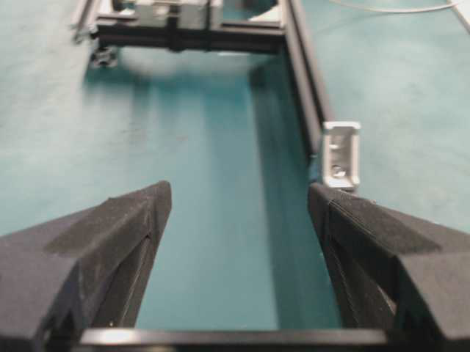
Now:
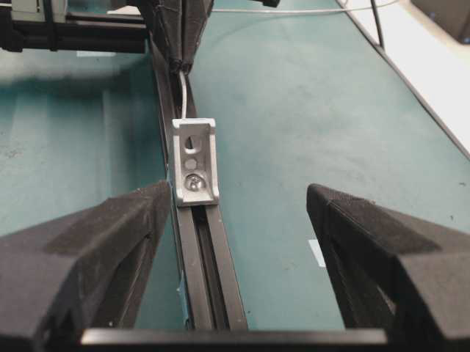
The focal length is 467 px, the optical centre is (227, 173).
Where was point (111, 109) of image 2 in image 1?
[250, 103]
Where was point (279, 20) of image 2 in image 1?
[390, 18]
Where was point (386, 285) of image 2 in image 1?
on the gripper
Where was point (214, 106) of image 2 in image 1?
[336, 101]
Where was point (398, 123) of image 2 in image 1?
out of view
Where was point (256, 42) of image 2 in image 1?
[371, 40]
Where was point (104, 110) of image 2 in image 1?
[245, 104]
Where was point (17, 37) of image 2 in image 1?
[179, 41]
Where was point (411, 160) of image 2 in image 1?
out of view
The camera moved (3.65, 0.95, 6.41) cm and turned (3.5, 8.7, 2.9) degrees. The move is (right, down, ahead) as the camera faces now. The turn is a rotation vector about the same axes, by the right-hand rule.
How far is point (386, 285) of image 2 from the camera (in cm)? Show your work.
Same point in image 1: it moves with the camera, so can't triangulate
Depth ≈ 9.5 cm
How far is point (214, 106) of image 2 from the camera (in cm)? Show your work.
Same point in image 1: (336, 101)
Lens distortion: small
Without the rotation = (336, 101) rotated by (-3.5, -8.7, -2.9) degrees = (260, 128)
Shift in x = 260 - 214 = 46 px
Pixels from centre = 260 - 227 = 33 px
Depth = (focal length · move right - pixels from centre · move ahead) / shift = (467 · 3.65 - 33 · 6.41) / 46 = (1704.55 - 211.53) / 46 = 1493.02 / 46 = 32.5 cm
